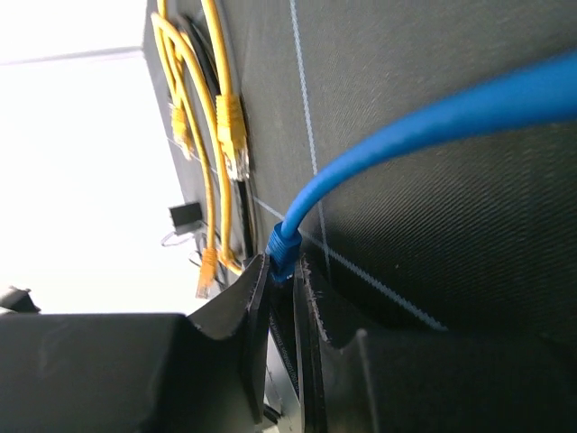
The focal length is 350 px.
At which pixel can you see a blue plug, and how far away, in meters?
(287,246), 0.132 meters

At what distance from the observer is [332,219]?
121mm

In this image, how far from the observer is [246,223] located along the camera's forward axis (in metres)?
0.21

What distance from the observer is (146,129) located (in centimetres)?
81.9

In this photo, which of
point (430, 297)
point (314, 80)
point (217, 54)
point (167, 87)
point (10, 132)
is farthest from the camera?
point (10, 132)

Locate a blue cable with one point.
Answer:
(415, 118)

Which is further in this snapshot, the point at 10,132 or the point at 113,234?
the point at 113,234

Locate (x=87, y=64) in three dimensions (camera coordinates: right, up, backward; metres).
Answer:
(-0.429, 0.322, -0.743)

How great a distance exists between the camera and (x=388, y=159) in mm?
79

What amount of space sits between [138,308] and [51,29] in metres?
0.65

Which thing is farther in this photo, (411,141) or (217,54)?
(217,54)

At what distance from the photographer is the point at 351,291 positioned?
12.3 centimetres

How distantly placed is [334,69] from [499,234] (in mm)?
59

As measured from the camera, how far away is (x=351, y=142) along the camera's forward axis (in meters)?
0.10

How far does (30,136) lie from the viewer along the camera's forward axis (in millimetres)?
738

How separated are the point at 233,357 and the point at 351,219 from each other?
0.07 m

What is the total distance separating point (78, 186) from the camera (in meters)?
0.80

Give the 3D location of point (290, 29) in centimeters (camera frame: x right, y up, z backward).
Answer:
(0.0, 5.9, -11.1)

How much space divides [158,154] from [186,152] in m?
0.48
